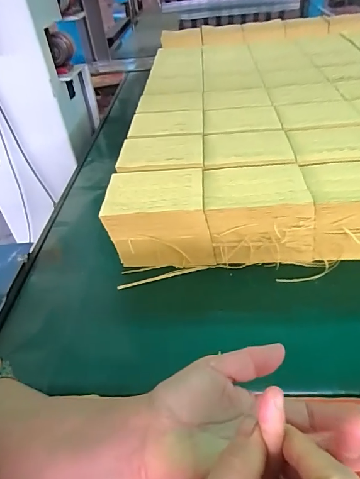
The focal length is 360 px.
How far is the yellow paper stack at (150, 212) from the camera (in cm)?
61.8
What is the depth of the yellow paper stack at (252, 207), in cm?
61.2
